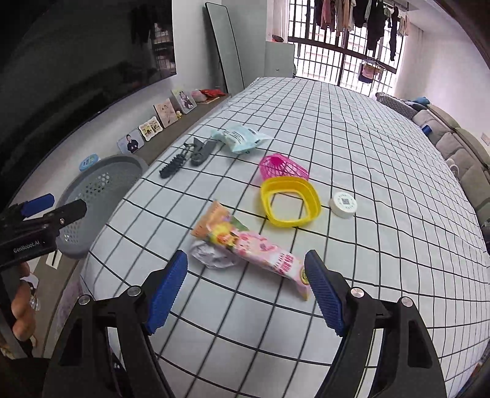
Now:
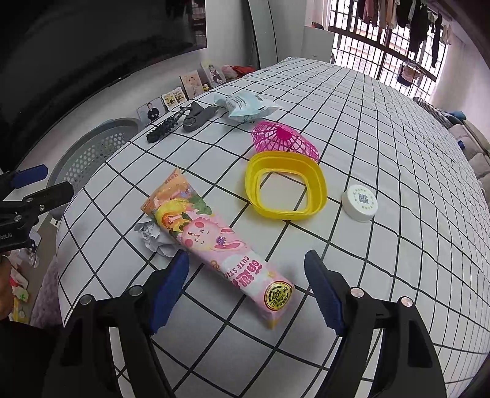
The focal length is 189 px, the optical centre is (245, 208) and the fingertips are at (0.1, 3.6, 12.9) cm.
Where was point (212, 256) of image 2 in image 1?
[261, 257]
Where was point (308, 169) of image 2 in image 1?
[303, 187]
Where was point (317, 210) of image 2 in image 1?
[316, 216]
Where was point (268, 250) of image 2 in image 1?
[289, 248]
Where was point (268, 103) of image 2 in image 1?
[261, 136]
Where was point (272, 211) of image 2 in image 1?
[285, 221]
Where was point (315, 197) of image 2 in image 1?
[312, 207]
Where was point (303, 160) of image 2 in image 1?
[298, 180]
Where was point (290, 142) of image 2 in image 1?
[282, 166]
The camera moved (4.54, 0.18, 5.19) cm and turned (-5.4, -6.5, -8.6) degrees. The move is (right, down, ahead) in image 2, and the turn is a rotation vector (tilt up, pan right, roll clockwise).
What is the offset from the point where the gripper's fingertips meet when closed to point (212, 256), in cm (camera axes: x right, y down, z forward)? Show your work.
Same point in image 1: (261, 257)
Lens distortion: small
Without the rotation = (261, 257) rotated by (5.4, 6.5, 8.6) degrees = (276, 242)
Parallax in x = 276 − 212 = 64 px
Pixels from centre = 276 − 245 = 31 px
Depth = (focal length × move right − pixels from centre × move ahead) / parallax = (189 × 4.54 − 31 × 5.19) / 64 = (858.06 − 160.89) / 64 = 697.17 / 64 = 10.9 cm
Right of the camera = (x − centre x) × depth / focal length = (212 − 245) × 10.9 / 189 = -1.9 cm
Down from the camera = (y − centre y) × depth / focal length = (256 − 208) × 10.9 / 189 = 2.8 cm
From the fingertips = (right, down, depth) − fingertips = (-1.9, 2.8, 10.9) − (0.1, 3.6, 12.9) = (-2.0, -0.8, -2.0) cm
Between the fingers? maybe
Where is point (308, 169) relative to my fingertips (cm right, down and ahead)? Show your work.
Same point in image 1: (303, 187)
Lens distortion: small
Without the rotation = (303, 187) rotated by (5.4, 6.5, 8.6) degrees = (332, 179)
Parallax in x = 332 − 308 = 24 px
Pixels from centre = 332 − 245 = 87 px
Depth = (focal length × move right − pixels from centre × move ahead) / parallax = (189 × 4.54 − 87 × 5.19) / 24 = (858.06 − 451.53) / 24 = 406.53 / 24 = 16.9 cm
Right of the camera ≈ 6.0 cm
Down from the camera ≈ -3.7 cm
From the fingertips = (right, down, depth) − fingertips = (6.0, -3.7, 16.9) − (0.1, 3.6, 12.9) = (5.9, -7.3, 4.0) cm
Between the fingers? no
